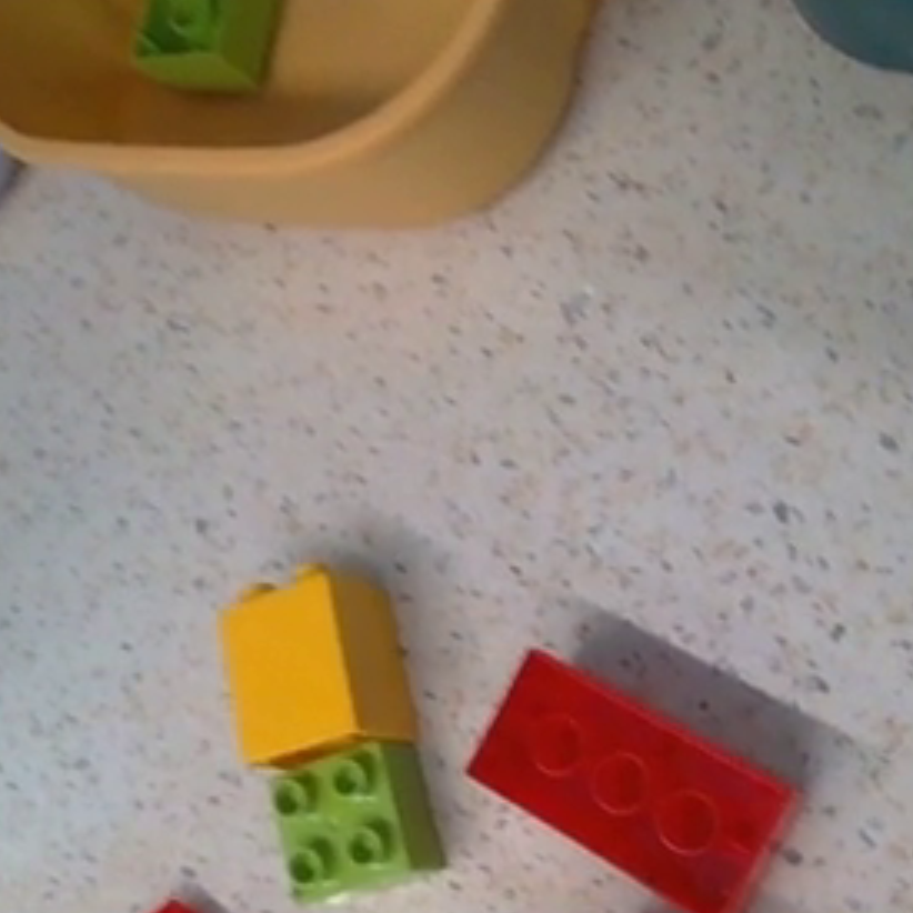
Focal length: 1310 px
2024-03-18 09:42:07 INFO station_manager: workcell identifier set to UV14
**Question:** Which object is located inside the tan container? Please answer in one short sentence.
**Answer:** A green brick is in the tan container.

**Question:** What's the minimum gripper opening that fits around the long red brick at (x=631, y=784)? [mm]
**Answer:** 31

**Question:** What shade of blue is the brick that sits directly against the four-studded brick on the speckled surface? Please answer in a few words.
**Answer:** It is yellow, not blue.

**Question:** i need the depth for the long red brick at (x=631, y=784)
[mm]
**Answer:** 269

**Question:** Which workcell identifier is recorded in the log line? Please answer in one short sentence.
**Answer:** The recorded workcell identifier is UV14.

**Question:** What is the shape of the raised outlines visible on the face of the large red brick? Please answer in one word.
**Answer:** Circular

